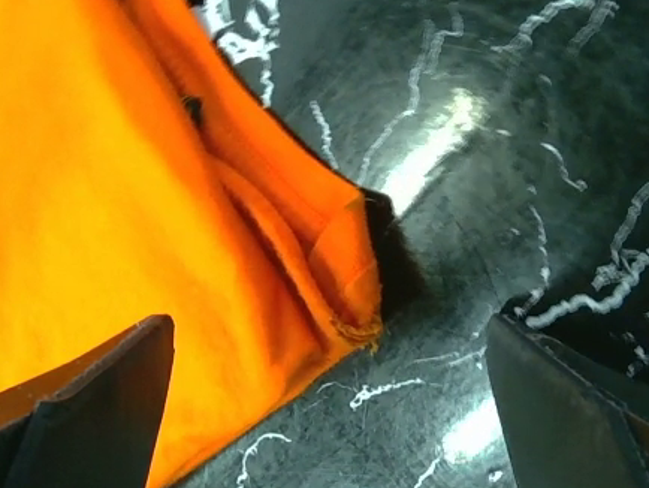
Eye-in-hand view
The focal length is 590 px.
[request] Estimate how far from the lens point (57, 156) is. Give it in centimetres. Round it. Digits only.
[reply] 21
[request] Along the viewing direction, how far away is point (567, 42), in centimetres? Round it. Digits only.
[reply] 13
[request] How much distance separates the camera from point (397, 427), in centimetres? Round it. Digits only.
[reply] 17
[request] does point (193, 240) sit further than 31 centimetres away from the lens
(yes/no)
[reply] No.
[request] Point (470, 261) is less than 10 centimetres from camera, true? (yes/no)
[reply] No.
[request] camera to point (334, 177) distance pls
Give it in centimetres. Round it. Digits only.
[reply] 17
